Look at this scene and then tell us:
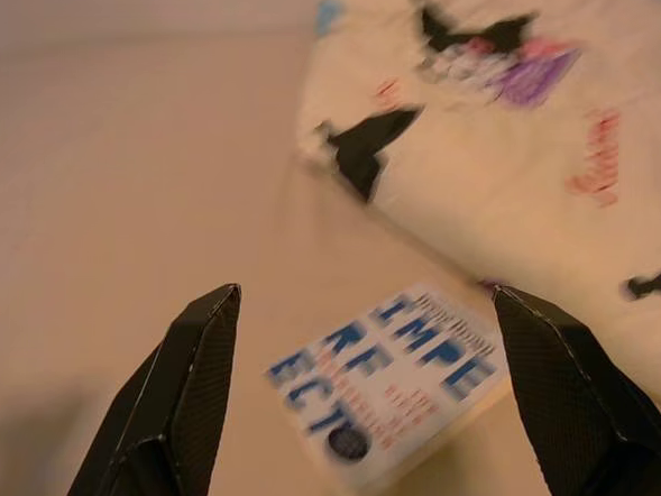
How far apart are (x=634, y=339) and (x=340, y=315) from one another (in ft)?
0.824

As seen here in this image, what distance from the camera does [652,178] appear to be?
43.8 cm

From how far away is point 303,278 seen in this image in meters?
0.484

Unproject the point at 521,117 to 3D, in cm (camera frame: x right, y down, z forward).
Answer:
(21.0, -14.4, 50.4)

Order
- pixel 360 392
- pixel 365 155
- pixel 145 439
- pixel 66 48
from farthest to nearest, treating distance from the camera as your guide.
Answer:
1. pixel 66 48
2. pixel 365 155
3. pixel 360 392
4. pixel 145 439

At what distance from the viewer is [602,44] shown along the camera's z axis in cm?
64.1

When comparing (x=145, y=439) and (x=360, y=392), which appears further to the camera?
(x=360, y=392)

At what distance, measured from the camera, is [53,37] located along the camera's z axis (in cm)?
93.1

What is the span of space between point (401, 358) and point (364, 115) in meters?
0.307

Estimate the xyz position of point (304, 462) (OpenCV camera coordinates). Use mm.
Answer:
(-21, 174, 374)

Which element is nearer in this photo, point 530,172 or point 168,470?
point 168,470

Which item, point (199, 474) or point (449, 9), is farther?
point (449, 9)

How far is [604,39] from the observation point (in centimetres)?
64.5

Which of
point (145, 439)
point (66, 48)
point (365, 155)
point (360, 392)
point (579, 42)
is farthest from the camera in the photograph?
point (66, 48)

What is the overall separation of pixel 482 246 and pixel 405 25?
0.431m

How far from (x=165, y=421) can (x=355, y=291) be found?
0.409 m

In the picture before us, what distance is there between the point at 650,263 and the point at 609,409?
0.386 m

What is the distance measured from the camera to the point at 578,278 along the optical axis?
396 mm

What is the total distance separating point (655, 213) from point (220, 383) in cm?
45.1

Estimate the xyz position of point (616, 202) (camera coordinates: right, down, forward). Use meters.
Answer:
(0.266, -0.042, 0.426)

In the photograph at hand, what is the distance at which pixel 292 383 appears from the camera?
40.5 centimetres

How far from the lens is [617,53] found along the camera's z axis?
2.044 ft

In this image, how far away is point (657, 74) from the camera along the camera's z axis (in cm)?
57.3
